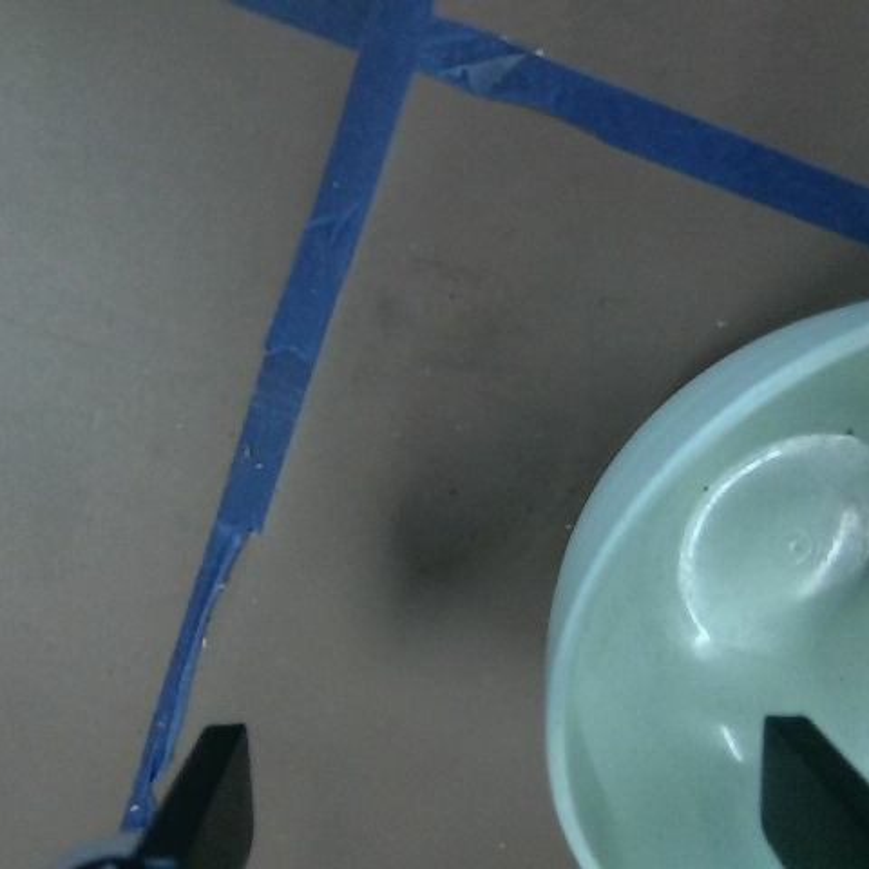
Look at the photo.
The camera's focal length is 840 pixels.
1. Check whether the green bowl at pixel (797, 598) sits less than 6 centimetres away from the jaw tips. (Y/N)
N
